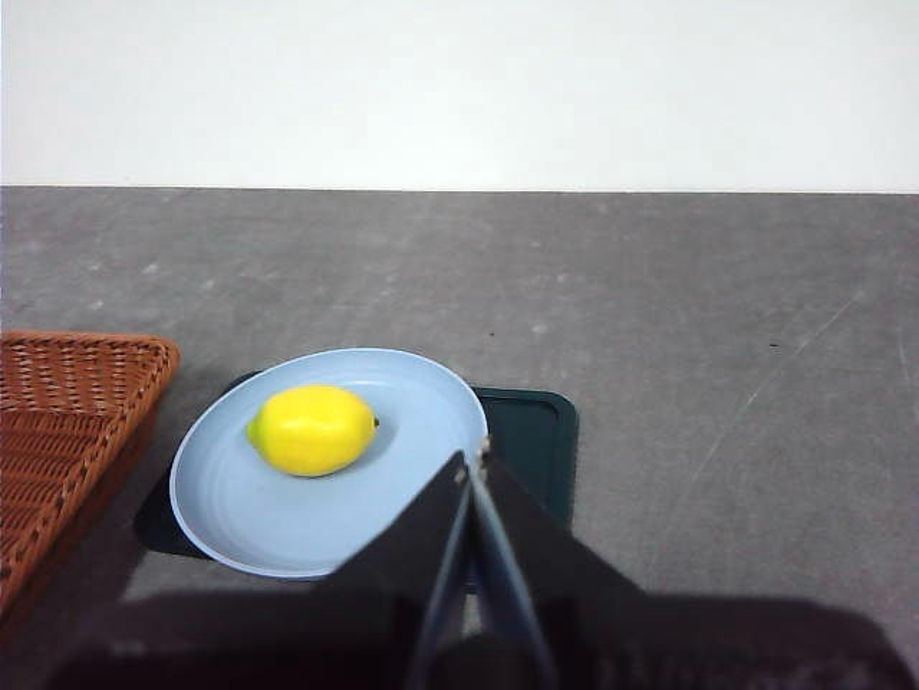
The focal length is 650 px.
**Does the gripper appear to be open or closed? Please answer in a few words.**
It appears closed.

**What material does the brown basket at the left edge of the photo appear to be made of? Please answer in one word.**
Wicker

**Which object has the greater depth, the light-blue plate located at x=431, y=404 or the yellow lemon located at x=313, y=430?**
the light-blue plate

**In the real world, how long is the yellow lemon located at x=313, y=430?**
7.8 centimeters

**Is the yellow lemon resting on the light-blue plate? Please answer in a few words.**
Yes, it is.

